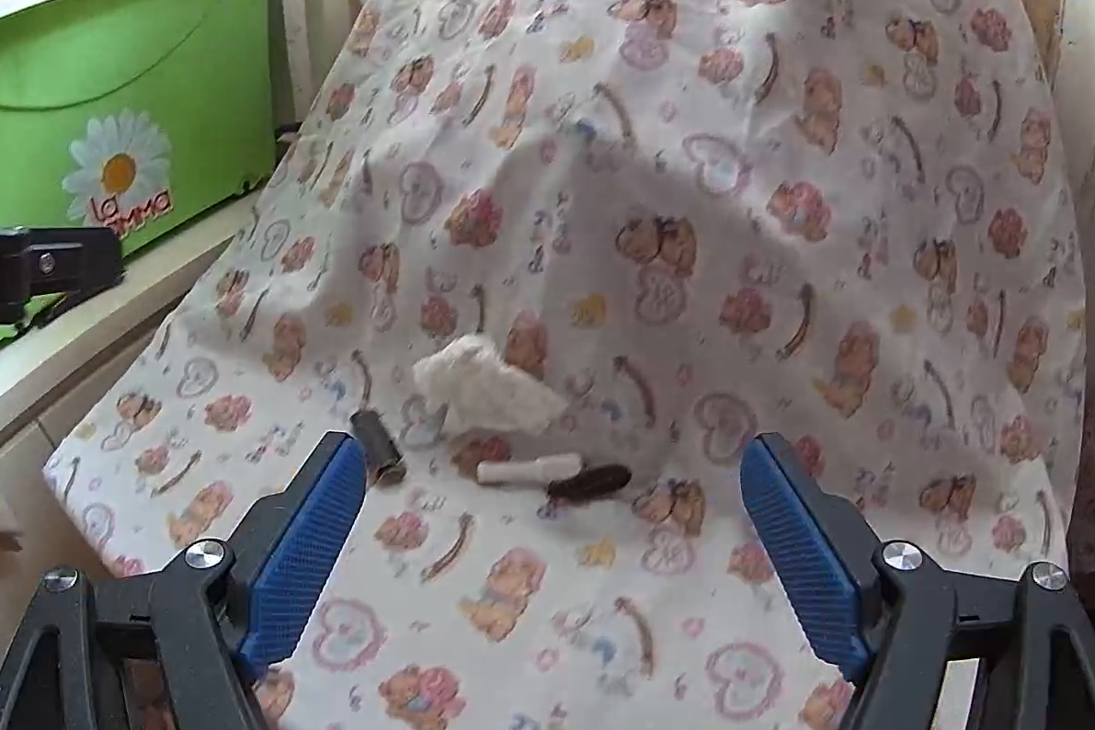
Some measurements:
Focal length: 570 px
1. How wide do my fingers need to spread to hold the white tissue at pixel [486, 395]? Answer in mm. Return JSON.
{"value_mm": 61}
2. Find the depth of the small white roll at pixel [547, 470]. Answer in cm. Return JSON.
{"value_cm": 27.2}
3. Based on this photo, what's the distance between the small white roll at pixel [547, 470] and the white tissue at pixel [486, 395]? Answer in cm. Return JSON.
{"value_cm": 4.8}
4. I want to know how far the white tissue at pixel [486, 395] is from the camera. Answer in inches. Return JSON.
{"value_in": 11.0}
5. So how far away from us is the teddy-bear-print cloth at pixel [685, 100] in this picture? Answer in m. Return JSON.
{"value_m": 0.260}
